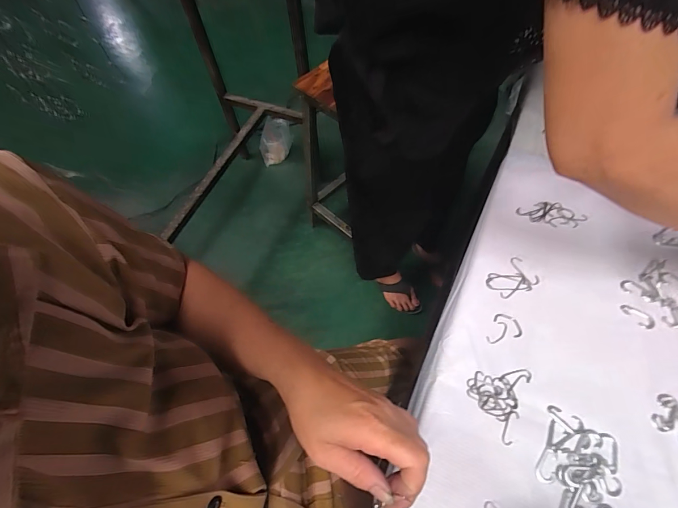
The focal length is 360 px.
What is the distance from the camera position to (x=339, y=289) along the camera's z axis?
1354 mm

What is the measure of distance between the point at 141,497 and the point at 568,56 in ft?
1.287

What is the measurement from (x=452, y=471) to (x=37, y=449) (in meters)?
0.351

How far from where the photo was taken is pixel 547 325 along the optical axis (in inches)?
17.24

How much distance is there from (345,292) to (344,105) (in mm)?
851

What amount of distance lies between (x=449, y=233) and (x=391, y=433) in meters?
1.094

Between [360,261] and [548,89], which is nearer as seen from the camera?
[548,89]

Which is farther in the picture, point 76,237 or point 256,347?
point 256,347

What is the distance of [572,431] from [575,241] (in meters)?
0.244

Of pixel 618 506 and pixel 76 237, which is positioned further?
pixel 618 506

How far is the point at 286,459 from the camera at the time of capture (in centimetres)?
36.1

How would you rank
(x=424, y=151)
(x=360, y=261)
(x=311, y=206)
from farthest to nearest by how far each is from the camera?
1. (x=311, y=206)
2. (x=360, y=261)
3. (x=424, y=151)

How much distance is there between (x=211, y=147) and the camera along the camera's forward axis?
5.949 feet

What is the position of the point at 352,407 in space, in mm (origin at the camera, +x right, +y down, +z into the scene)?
(10, 113, 266)

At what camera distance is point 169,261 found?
1.079ft

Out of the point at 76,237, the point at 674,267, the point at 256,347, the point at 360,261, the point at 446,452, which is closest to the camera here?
the point at 76,237

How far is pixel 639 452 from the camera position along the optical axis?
0.371 m

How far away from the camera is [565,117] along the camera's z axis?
276 millimetres

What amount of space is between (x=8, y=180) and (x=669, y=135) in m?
0.414

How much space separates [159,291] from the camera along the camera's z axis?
29.5 cm

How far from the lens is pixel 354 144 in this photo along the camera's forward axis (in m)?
0.642

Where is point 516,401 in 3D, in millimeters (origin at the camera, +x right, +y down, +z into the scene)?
(195, 162, 398)

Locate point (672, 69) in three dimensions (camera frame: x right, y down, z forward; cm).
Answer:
(21.7, -12.0, 23.5)
